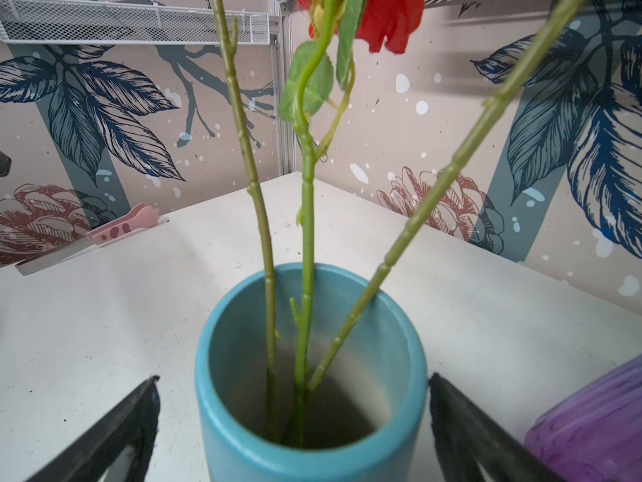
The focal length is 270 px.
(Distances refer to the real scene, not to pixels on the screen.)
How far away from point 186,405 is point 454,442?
281mm

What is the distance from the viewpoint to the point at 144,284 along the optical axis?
0.413 m

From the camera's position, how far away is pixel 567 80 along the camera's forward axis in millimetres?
393

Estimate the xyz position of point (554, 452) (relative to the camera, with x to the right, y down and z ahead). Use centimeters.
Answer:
(17.5, 14.9, 22.5)

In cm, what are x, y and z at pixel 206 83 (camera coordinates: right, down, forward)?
(-27.9, -35.8, 62.8)

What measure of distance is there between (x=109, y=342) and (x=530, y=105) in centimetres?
66.6

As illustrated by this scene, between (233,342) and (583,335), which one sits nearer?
(233,342)

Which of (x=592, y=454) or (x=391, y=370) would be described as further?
(x=592, y=454)

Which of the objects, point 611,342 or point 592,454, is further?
point 611,342

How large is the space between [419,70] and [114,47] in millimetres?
589

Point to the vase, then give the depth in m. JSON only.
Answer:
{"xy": [236, 438], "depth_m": 0.062}

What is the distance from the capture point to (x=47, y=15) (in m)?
0.386

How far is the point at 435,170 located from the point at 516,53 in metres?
0.195

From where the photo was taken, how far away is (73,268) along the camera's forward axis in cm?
43.9

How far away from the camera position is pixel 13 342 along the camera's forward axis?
31.8cm

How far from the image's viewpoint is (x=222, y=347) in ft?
0.300

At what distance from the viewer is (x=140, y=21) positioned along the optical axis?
47.0 centimetres

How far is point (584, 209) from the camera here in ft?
1.390
